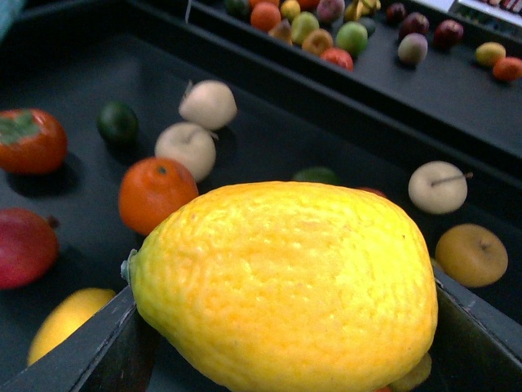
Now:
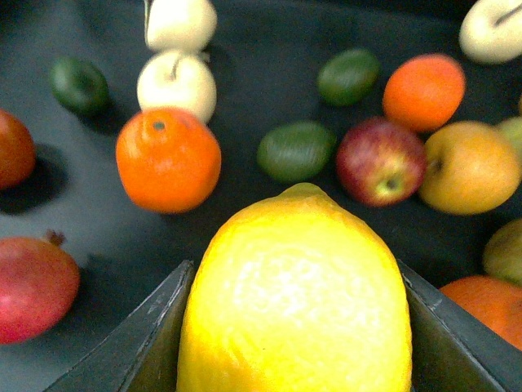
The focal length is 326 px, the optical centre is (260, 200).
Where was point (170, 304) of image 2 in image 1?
on the gripper
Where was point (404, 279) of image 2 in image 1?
on the gripper
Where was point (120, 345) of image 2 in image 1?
on the gripper
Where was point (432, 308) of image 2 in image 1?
on the gripper
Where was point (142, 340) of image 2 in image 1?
on the gripper
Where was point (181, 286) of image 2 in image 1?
on the gripper
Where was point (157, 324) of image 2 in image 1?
on the gripper
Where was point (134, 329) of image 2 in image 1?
on the gripper
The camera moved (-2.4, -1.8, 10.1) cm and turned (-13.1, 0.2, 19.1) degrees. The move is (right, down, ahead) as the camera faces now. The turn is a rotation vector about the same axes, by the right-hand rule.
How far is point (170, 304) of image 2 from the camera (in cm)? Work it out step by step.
Same point in image 1: it moves with the camera, so can't triangulate
Depth ≈ 7.7 cm
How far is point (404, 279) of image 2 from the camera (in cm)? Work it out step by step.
Same point in image 1: it moves with the camera, so can't triangulate
Depth ≈ 8.5 cm
